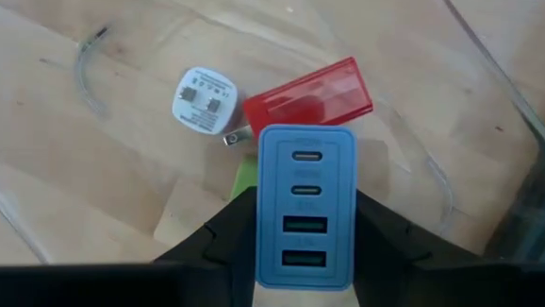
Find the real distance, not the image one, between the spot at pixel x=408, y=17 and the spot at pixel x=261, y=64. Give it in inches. I get 3.6 in.
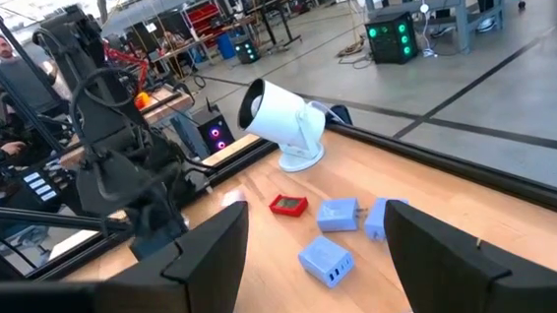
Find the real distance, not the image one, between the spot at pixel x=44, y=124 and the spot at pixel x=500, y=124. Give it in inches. I get 108.8 in.
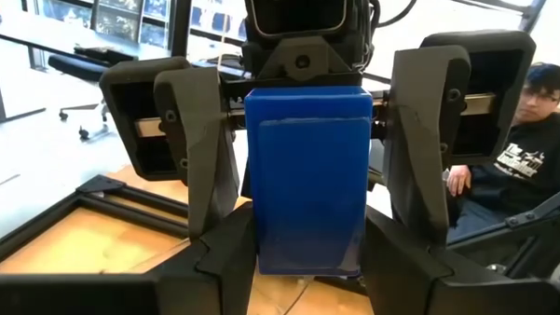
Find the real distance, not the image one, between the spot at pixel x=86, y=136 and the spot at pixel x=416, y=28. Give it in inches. I get 126.1 in.
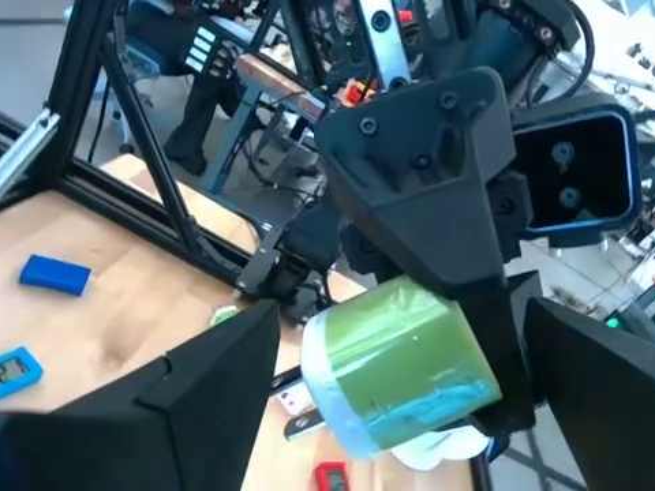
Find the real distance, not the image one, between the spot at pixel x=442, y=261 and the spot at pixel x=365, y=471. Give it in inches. I get 20.6 in.
